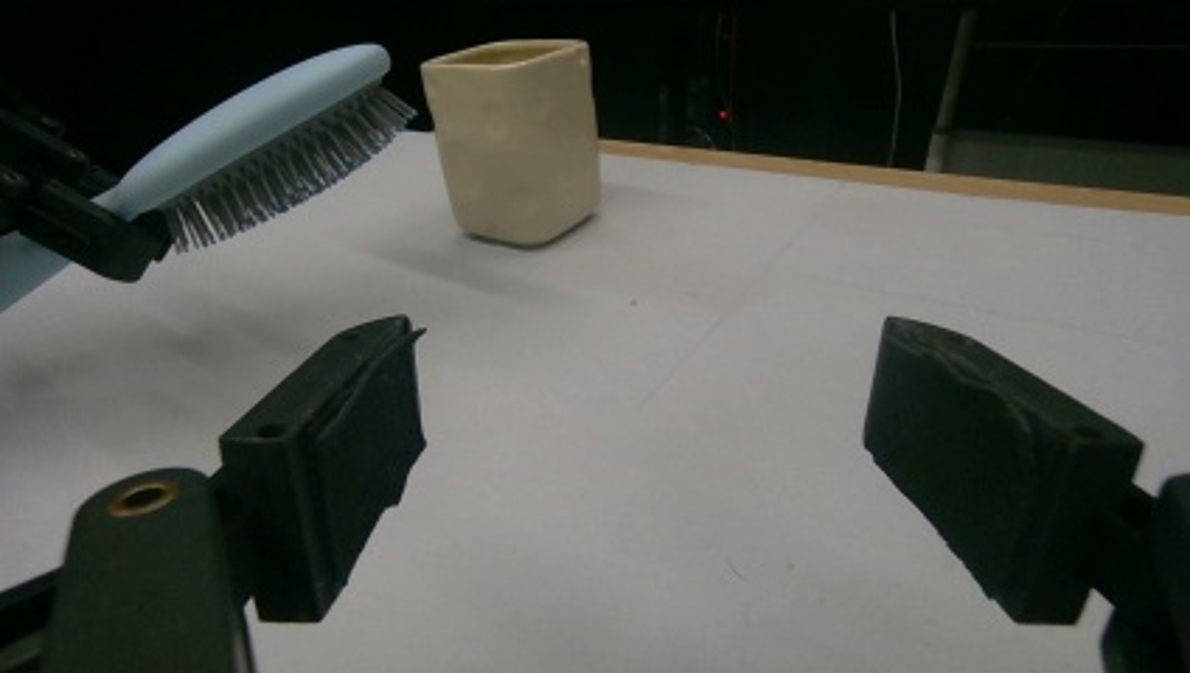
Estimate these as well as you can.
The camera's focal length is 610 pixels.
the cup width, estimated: 9.7 cm.
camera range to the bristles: 24.5 cm.
